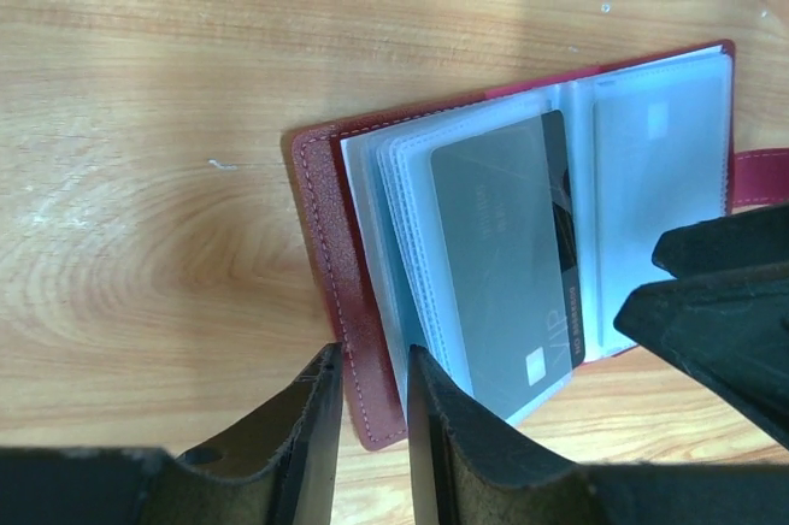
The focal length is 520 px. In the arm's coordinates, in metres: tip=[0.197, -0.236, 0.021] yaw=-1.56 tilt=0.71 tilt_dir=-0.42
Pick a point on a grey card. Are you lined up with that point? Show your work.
Grey card: at (490, 177)
Spot straight below the gripper: (359, 340)
Error right in the image ≈ 0.031 m
Error up in the image ≈ 0.051 m
Image right, in the arm's axes = (cos(yaw), sin(yaw)) = (cos(-1.56), sin(-1.56)) = (0.011, -1.000)
Image up, in the arm's axes = (-sin(yaw), cos(yaw)) = (1.000, 0.011)
Move = error right × image right + error up × image up = 0.031 × (0.011, -1.000) + 0.051 × (1.000, 0.011) = (0.051, -0.030) m
New position = tip + move = (0.197, -0.236) + (0.051, -0.030) = (0.248, -0.266) m
Length of the move = √(0.051² + (-0.030)²) = 0.059 m
Lined up (within 0.02 m)? 0.059 ≥ 0.02, so no
